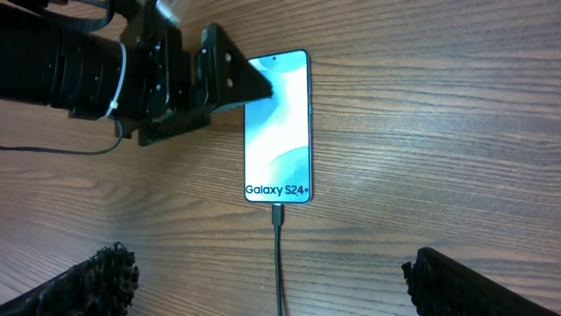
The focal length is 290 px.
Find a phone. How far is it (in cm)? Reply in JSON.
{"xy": [277, 117], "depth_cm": 30.2}
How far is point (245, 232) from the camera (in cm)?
31.4
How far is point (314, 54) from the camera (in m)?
0.297
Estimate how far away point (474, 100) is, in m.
0.242
